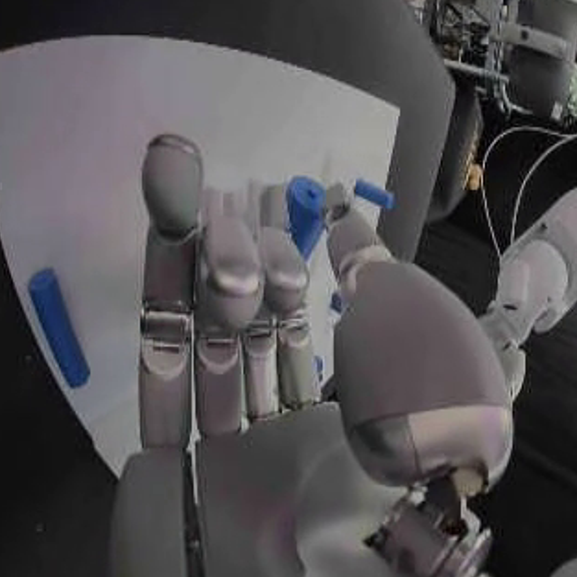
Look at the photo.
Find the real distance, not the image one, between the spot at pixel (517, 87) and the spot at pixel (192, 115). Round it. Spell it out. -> One hundred forty-two centimetres.
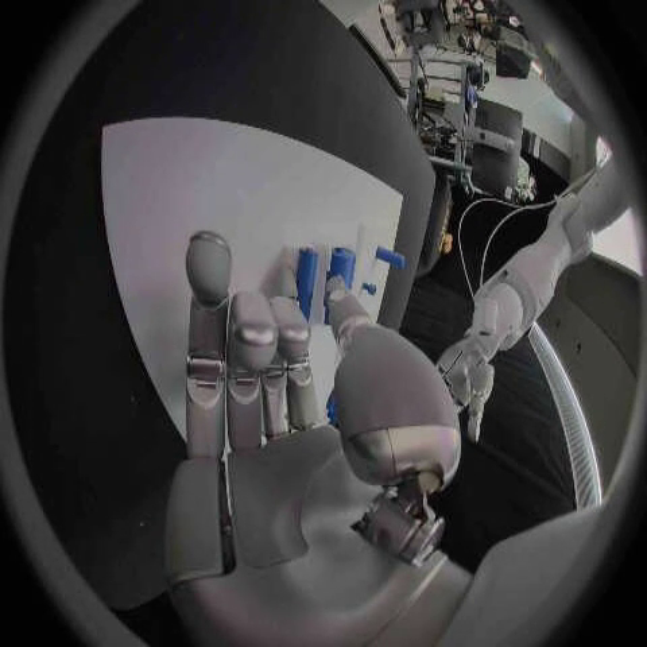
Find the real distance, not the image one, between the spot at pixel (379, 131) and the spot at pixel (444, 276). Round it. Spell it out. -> Three hundred sixteen centimetres.
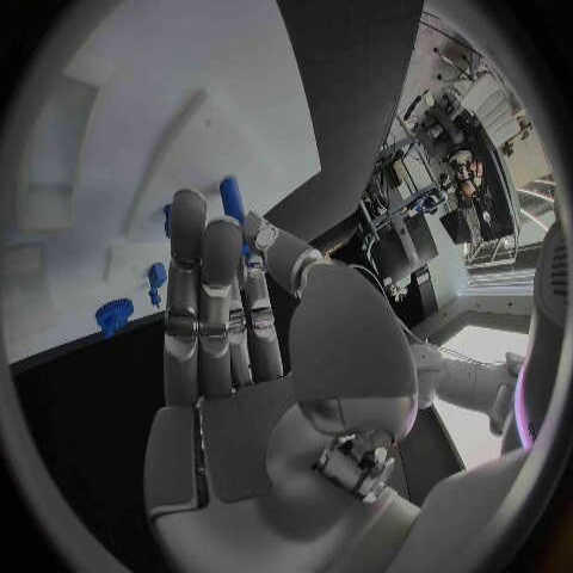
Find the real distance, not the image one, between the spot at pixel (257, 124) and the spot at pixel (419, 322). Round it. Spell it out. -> Three hundred seventy-six centimetres.
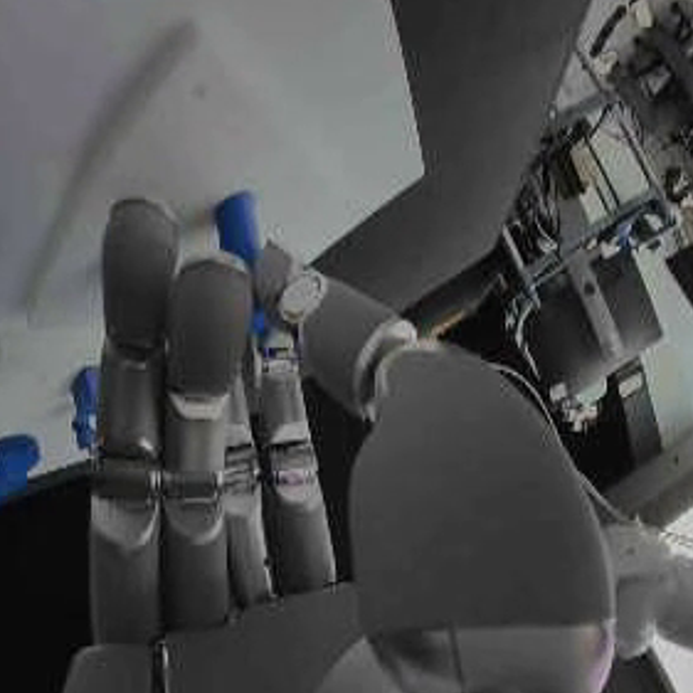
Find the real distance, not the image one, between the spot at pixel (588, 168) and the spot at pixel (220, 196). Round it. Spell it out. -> One hundred forty-four centimetres.
